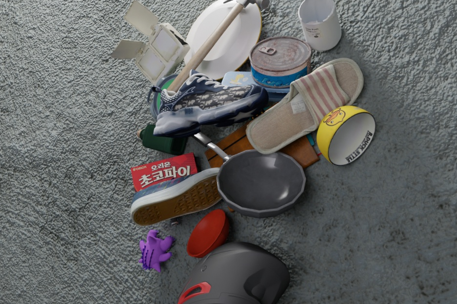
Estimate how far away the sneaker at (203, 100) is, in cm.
93.3
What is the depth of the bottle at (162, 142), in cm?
111.5
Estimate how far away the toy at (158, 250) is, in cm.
107.3
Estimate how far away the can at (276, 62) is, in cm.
94.8
